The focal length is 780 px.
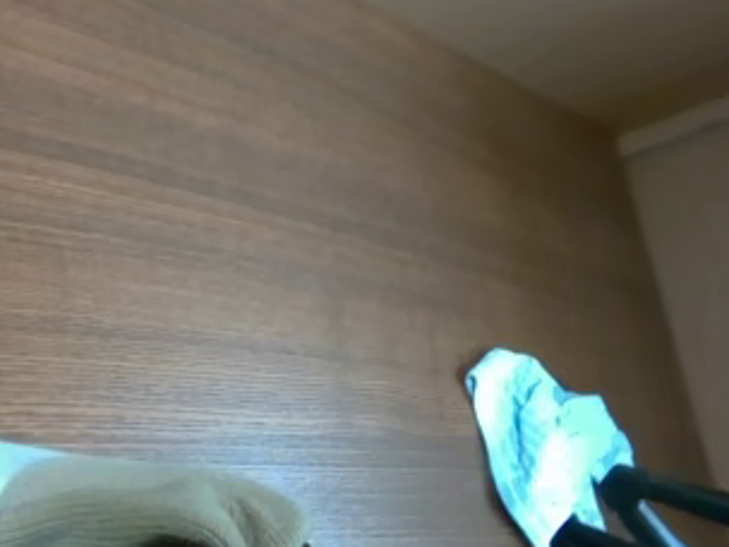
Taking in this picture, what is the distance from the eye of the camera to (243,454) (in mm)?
447

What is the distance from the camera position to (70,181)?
16.52 inches

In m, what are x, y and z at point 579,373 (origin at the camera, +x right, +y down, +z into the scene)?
(0.203, 0.096, 0.775)

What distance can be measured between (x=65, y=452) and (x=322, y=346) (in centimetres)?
20.2

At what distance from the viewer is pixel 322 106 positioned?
2.020 ft

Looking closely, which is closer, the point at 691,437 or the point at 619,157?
the point at 691,437

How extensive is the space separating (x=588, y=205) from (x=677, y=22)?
0.206m

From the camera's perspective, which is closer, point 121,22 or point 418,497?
point 121,22

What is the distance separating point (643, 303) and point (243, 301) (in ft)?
1.974

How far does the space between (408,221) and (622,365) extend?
0.332 meters

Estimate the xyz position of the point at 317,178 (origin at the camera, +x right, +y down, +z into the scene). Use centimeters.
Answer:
(-3.6, -7.0, 58.1)

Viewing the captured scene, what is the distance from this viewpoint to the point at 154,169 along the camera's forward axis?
469 millimetres

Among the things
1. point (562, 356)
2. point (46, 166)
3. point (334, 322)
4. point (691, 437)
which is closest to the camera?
point (46, 166)

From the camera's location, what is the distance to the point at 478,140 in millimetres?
782

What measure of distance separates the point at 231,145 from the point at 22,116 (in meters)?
0.149

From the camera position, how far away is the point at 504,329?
70.3cm

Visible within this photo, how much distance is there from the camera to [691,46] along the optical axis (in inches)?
34.38

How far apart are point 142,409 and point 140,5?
27.0 centimetres

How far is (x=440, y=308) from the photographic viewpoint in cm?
64.0

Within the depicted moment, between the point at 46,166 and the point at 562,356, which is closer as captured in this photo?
the point at 46,166

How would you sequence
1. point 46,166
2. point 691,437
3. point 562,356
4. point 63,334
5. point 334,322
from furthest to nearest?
point 691,437
point 562,356
point 334,322
point 46,166
point 63,334

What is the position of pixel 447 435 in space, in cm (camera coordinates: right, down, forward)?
(6.0, 12.2, 59.3)

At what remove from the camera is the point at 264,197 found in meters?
0.532
